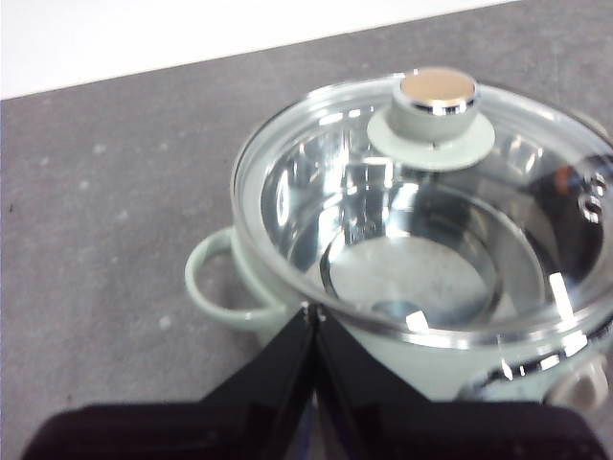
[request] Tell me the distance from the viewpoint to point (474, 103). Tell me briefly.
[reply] Looking through the camera, point (474, 103) is about 0.223 meters away.
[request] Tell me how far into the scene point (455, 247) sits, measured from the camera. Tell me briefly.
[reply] Point (455, 247) has a depth from the camera of 0.384 meters.
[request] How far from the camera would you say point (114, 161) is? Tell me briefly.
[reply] Point (114, 161) lies at roughly 0.536 meters from the camera.
